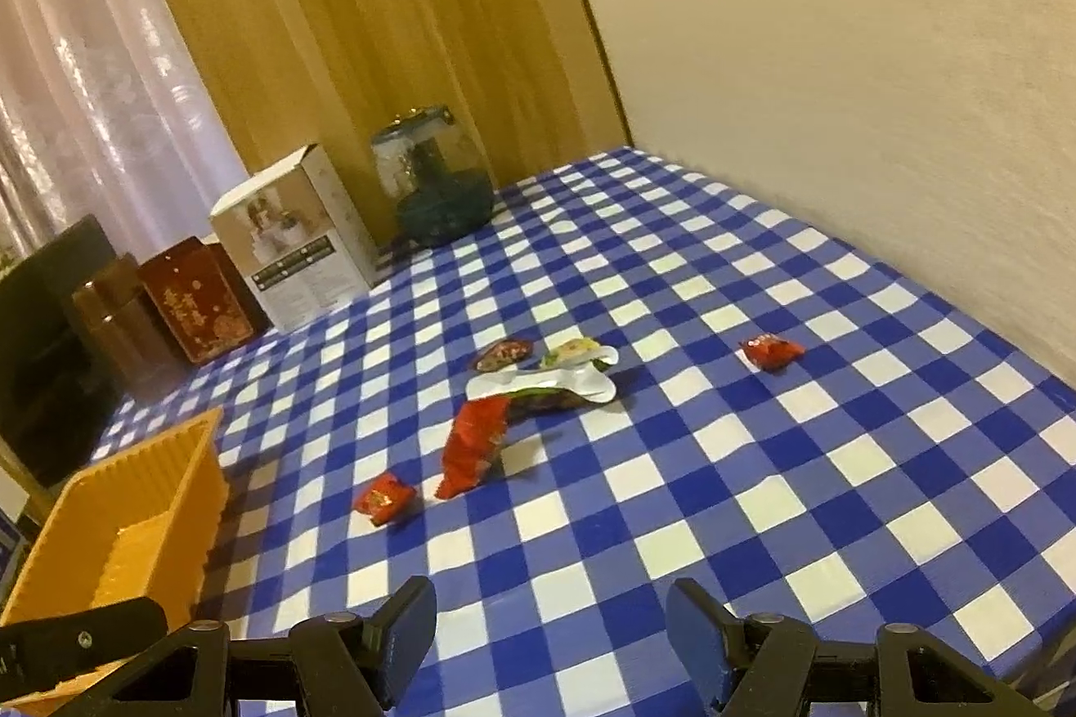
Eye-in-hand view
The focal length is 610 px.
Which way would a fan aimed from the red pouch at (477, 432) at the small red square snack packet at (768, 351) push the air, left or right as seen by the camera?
right

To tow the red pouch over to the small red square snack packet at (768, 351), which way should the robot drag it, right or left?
right

